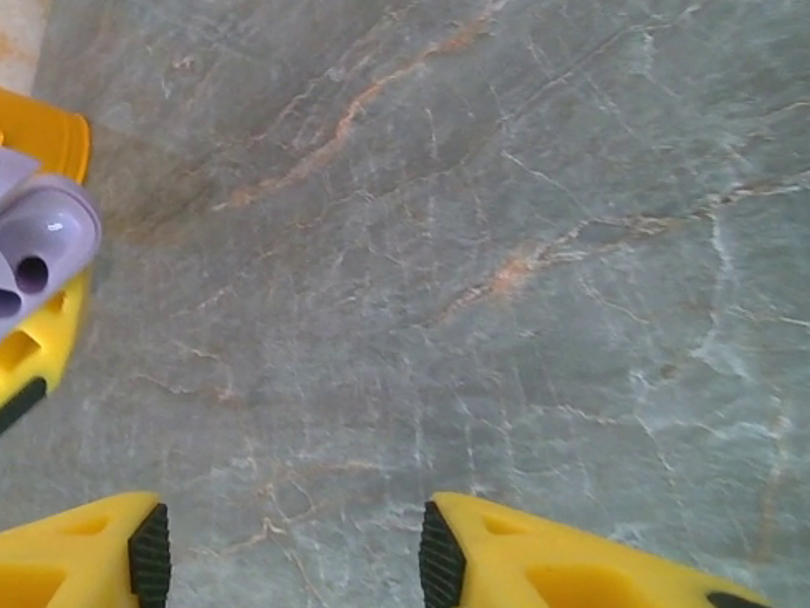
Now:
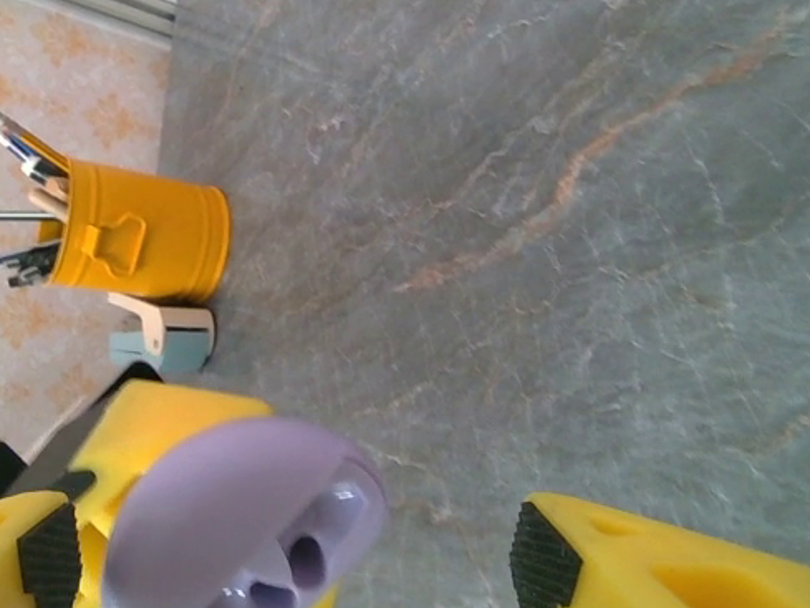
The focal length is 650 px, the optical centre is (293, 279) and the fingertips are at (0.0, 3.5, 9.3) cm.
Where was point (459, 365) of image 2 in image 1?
[252, 271]
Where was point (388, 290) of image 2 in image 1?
[208, 209]
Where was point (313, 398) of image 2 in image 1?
[140, 304]
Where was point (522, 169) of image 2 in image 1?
[316, 110]
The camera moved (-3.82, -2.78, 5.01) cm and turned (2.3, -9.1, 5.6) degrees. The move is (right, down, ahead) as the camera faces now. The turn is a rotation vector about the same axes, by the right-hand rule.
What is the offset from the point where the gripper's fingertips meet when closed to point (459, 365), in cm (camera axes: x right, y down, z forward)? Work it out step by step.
Same point in image 1: (252, 271)
Lens distortion: small
Corrected for the turn = (252, 271) rotated by (-2.3, 9.1, -5.6) degrees = (356, 296)
Disparity in x = 356 - 459 = -103 px
Pixels from centre = 356 - 293 = 63 px
Depth = (focal length * move right - pixels from centre * move ahead) / disparity = (650 * (-3.82) - 63 * 5.01) / (-103) = (-2483 - 315.63) / (-103) = -2798.63 / (-103) = 27.2 cm
Right of the camera = (x - centre x) * depth / focal length = (459 - 293) * 27.2 / 650 = 6.9 cm
Down from the camera = (y - centre y) * depth / focal length = (365 - 279) * 27.2 / 650 = 3.6 cm
From the fingertips = (right, down, depth) - fingertips = (6.9, 3.6, 27.2) - (0.0, 3.5, 9.3) = (6.9, 0.1, 17.9) cm
Would the fingertips close on that exact spot? no
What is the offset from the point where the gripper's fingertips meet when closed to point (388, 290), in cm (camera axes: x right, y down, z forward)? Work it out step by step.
Same point in image 1: (208, 209)
Lens distortion: small
Corrected for the turn = (208, 209) rotated by (-2.3, 9.1, -5.6) degrees = (307, 239)
Disparity in x = 307 - 388 = -81 px
Pixels from centre = 307 - 293 = 14 px
Depth = (focal length * move right - pixels from centre * move ahead) / disparity = (650 * (-3.82) - 14 * 5.01) / (-81) = (-2483 - 70.14) / (-81) = -2553.14 / (-81) = 31.5 cm
Right of the camera = (x - centre x) * depth / focal length = (388 - 293) * 31.5 / 650 = 4.6 cm
Down from the camera = (y - centre y) * depth / focal length = (290 - 279) * 31.5 / 650 = 0.5 cm
From the fingertips = (right, down, depth) - fingertips = (4.6, 0.5, 31.5) - (0.0, 3.5, 9.3) = (4.6, -3.0, 22.2) cm
Would the fingertips close on that exact spot? no
